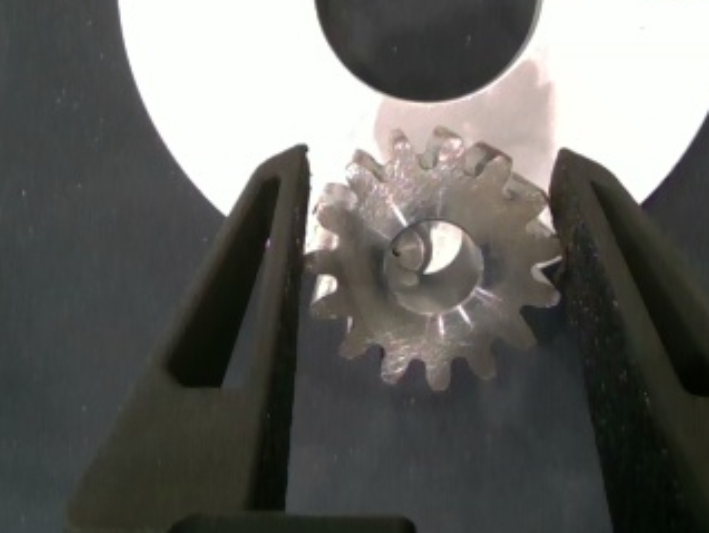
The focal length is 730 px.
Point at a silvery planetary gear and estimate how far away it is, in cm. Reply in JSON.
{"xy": [415, 244], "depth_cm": 11.9}
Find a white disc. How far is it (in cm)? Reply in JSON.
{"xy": [607, 85], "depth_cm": 16.0}
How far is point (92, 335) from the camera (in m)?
0.179
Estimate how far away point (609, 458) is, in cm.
9.4
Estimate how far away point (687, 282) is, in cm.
9.3
